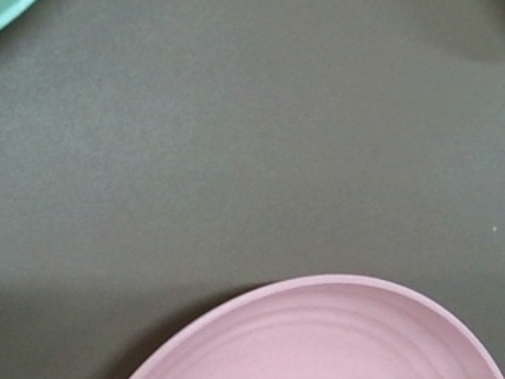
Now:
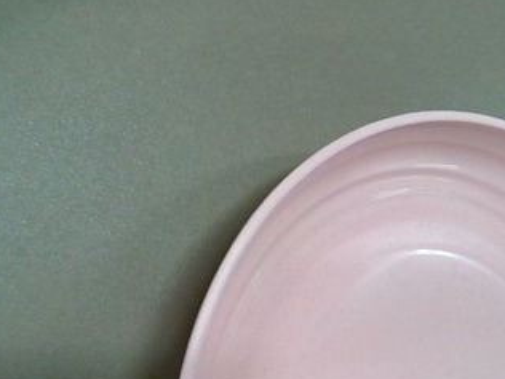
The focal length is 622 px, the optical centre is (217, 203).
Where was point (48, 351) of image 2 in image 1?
[34, 359]
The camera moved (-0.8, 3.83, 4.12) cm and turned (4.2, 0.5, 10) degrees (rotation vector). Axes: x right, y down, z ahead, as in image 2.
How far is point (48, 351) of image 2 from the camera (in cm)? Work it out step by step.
In image 1: (34, 359)
Lens distortion: small
Without the rotation = (34, 359) rotated by (-4.2, -0.5, -10) degrees = (58, 440)
Parallax in y = 440 - 351 = 89 px
Pixels from centre = 440 - 203 = 237 px
Depth = (focal length * move down - pixels from centre * move ahead) / parallax = (622 * 3.83 - 237 * 4.12) / 89 = (2382.26 - 976.44) / 89 = 1405.82 / 89 = 15.8 cm
